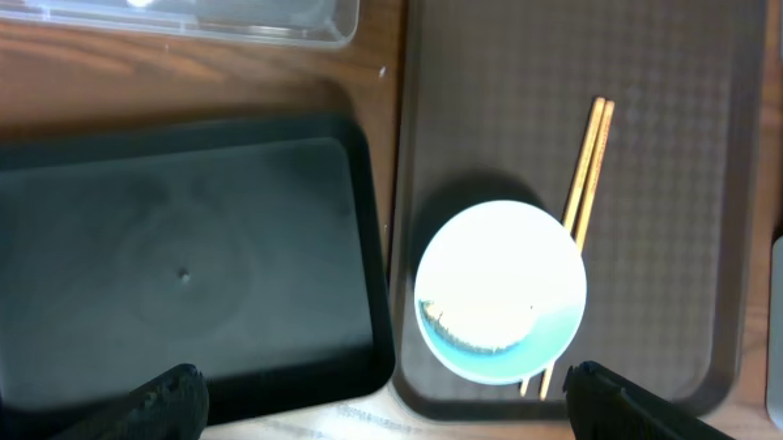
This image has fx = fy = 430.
### remaining end effector advance to the black tray @ (190, 221)? (Unit: cm) Digits only.
19.9

### Looking at this frame, how far are the fingertips from the brown tray @ (513, 60)? (Unit: cm) Digits only.
30.8

### Is the black tray @ (190, 221) left or right of the gripper, and by how much? (Unit: cm)
13.5 left

